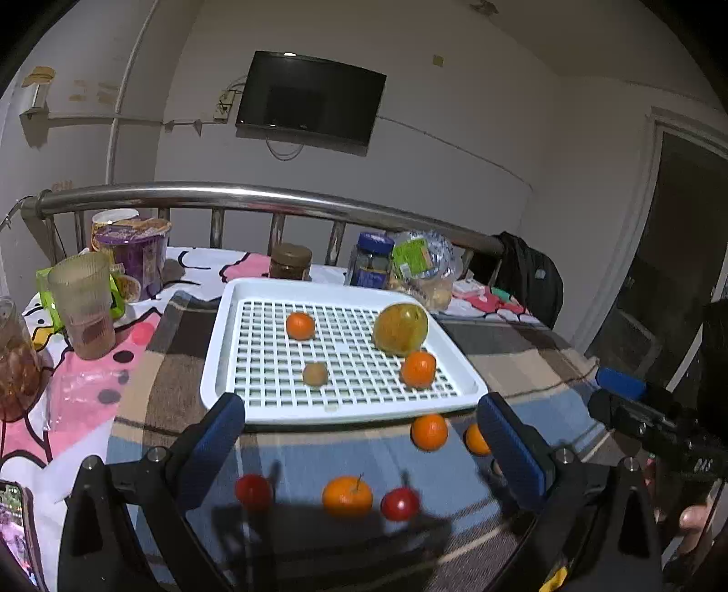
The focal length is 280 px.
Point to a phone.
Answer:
(14, 533)

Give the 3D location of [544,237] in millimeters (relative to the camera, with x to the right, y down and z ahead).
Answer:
(1438, -587, 1771)

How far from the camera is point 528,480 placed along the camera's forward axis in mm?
63

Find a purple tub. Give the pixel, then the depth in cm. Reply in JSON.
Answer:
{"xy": [132, 251], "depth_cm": 28.7}

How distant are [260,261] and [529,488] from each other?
58.1cm

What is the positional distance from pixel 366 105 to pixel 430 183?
26.39 inches

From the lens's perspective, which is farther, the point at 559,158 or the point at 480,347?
the point at 559,158

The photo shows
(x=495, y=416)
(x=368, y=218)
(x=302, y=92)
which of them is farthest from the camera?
(x=302, y=92)

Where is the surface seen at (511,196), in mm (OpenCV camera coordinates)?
(1198, -929, 1840)

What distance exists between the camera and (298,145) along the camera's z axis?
136.5 centimetres

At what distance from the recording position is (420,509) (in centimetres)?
19.9

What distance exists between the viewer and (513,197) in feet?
6.071

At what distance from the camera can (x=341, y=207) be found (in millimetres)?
608

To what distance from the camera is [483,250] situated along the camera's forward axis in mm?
778

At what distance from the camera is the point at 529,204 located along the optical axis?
6.177 ft

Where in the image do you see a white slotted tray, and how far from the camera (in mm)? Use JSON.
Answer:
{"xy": [214, 364], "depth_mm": 241}

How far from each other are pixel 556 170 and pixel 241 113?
7.372 ft

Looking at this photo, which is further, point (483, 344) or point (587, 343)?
point (587, 343)

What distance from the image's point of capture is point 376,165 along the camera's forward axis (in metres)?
1.534

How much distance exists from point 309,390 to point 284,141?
153.5 centimetres
